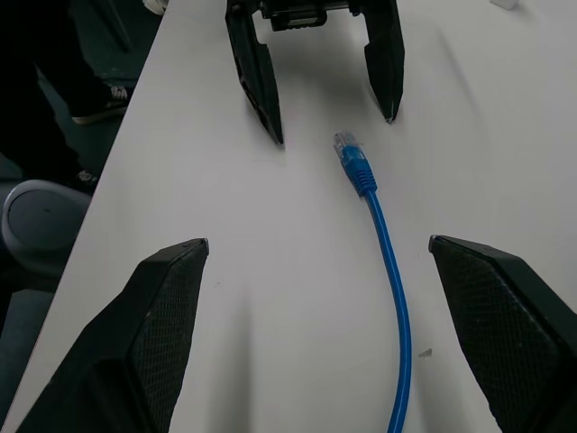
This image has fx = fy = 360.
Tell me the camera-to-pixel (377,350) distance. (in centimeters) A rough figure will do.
Its depth is about 15 centimeters.
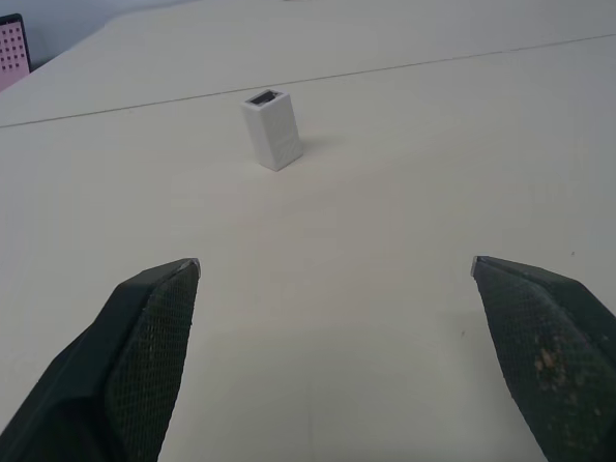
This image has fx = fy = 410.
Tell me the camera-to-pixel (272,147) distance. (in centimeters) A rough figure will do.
Its depth is about 23 centimeters.
